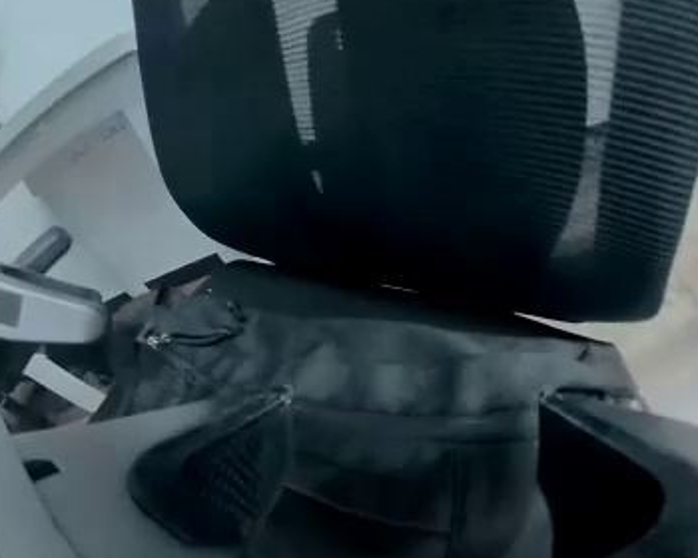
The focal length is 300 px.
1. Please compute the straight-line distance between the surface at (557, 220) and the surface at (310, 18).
Roughly 193 mm.
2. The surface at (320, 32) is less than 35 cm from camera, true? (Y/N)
Y
